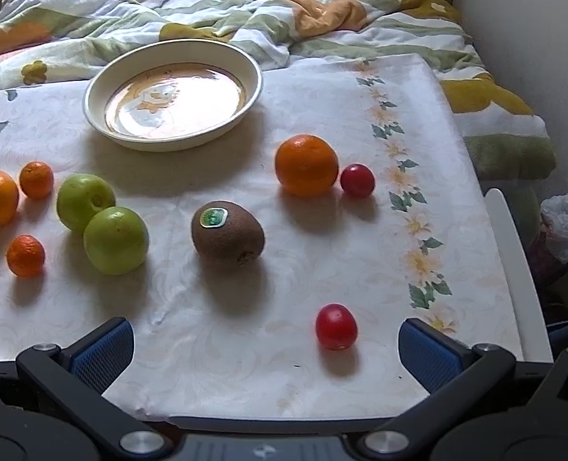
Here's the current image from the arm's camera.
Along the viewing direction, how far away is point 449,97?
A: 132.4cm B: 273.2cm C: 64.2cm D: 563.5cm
C
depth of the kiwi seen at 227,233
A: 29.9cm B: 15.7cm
A
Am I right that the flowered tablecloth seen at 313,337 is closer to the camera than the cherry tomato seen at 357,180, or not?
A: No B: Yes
B
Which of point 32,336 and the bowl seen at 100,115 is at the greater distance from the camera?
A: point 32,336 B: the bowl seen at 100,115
B
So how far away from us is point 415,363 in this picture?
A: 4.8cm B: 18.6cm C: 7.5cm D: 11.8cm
D
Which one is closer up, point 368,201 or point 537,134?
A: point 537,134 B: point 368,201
B
